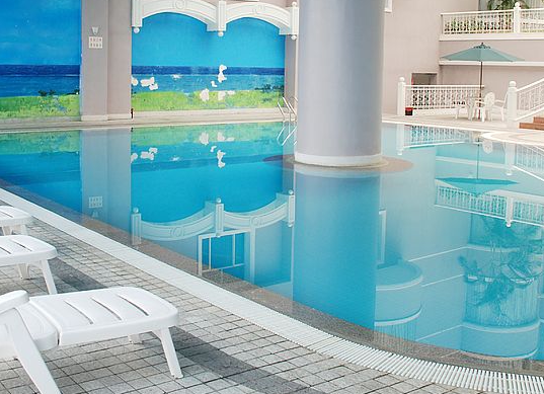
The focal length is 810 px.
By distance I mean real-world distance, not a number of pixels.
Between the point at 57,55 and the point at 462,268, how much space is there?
16.0 meters

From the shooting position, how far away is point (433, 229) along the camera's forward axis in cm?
769

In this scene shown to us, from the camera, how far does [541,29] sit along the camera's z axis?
24639 mm

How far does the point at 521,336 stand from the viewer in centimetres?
470

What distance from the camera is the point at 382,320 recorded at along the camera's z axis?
16.1 feet

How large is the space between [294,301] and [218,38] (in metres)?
18.6

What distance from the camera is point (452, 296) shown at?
18.0ft

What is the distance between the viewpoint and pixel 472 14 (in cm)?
2625

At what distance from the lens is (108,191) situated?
31.9ft

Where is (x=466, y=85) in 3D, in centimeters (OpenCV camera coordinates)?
(606, -348, 2547)

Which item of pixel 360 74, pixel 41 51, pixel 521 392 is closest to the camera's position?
pixel 521 392

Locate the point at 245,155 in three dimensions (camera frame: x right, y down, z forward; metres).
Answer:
(-0.46, -0.72, 13.95)

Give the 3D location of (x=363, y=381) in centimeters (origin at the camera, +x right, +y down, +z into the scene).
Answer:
(42, 84, 377)

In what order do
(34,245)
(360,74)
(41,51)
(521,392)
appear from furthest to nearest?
(41,51) > (360,74) > (34,245) > (521,392)

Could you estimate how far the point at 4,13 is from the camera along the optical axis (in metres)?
19.1

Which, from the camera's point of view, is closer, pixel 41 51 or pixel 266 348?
pixel 266 348

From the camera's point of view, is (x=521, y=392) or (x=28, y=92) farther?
(x=28, y=92)

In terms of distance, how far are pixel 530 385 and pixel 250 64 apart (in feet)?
67.9

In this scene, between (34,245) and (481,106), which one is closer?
(34,245)

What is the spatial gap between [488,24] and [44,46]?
13973 millimetres

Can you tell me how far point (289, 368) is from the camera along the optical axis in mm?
3915

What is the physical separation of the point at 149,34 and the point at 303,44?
1048 centimetres

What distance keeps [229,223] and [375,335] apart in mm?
3546
